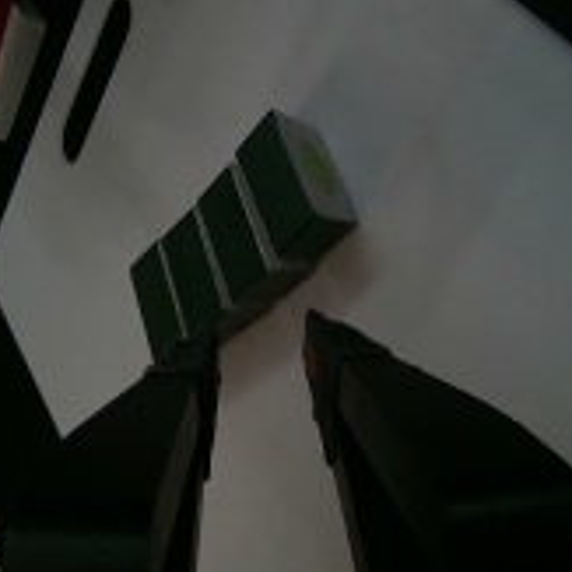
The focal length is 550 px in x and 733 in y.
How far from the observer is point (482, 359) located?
20.2 centimetres

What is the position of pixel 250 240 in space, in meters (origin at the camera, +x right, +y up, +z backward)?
(-0.014, 0.013, -0.218)

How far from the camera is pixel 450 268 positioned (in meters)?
0.209

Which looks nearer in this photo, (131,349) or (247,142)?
(247,142)

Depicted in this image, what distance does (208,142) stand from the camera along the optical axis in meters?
0.273

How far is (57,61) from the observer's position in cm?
34.6

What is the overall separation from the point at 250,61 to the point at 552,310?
152 millimetres

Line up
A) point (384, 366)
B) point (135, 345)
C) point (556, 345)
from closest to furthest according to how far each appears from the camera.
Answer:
point (384, 366), point (556, 345), point (135, 345)

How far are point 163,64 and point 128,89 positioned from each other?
0.029m

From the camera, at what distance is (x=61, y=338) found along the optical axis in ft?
1.100

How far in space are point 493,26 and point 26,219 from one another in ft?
0.978

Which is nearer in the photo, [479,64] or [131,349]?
[479,64]

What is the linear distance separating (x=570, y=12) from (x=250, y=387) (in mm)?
164

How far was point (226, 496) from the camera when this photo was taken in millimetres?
262

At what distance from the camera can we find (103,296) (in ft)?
1.031

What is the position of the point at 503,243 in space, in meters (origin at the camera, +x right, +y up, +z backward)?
(0.075, 0.011, -0.199)

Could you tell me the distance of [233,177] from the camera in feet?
0.731

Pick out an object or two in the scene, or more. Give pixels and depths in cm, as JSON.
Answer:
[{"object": "reddish-brown bar", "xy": [1, 50], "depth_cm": 34.5}]
